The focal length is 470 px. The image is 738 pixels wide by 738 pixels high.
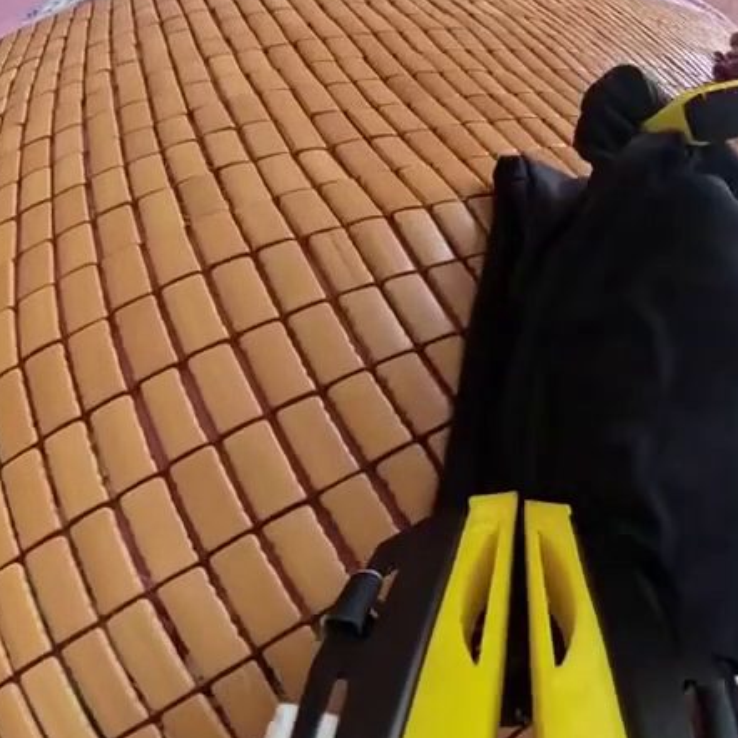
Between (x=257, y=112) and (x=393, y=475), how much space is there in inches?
10.48

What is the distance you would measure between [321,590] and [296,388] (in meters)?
0.083

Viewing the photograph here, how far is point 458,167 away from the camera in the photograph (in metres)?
0.293

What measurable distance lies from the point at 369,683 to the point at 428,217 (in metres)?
0.242

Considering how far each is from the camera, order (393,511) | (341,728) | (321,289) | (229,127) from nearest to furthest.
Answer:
(341,728) → (393,511) → (321,289) → (229,127)

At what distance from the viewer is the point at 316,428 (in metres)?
0.196

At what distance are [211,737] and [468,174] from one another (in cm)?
31.7

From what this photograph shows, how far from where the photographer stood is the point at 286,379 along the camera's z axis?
206 millimetres

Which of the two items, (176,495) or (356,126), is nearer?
(176,495)

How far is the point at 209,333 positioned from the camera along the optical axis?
21.6 centimetres

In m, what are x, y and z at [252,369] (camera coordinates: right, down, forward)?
(-0.050, -0.001, 0.208)

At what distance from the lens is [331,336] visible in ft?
0.718

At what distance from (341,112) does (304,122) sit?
0.028m

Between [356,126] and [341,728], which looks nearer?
[341,728]

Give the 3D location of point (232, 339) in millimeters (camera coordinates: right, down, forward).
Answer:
(-61, -14, 215)

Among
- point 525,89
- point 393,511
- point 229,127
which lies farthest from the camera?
point 525,89

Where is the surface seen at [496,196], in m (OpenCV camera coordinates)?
(0.070, -0.107, 0.277)

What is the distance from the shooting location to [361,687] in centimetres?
6.6

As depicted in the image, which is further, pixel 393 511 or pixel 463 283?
pixel 463 283

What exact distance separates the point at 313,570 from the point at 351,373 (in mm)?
84

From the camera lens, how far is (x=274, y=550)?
0.171 meters

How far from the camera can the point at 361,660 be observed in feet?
0.234

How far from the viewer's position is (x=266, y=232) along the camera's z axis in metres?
0.249
